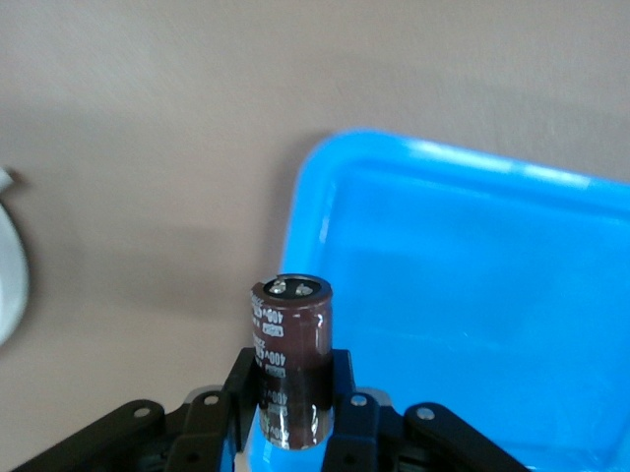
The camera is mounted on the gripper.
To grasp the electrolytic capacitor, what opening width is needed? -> 2.8 centimetres
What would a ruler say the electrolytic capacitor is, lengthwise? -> 6.6 centimetres
